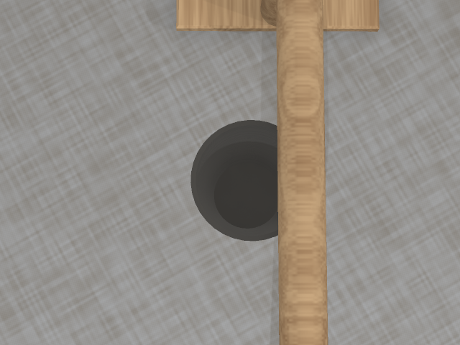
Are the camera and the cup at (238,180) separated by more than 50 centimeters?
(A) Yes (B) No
A
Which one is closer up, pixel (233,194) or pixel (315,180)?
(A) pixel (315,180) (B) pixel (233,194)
A
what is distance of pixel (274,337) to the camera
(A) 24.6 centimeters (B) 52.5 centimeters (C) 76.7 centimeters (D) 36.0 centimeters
C
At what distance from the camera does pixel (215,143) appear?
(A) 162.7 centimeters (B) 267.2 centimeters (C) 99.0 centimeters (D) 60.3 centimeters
D
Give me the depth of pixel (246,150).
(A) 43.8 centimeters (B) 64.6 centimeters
B
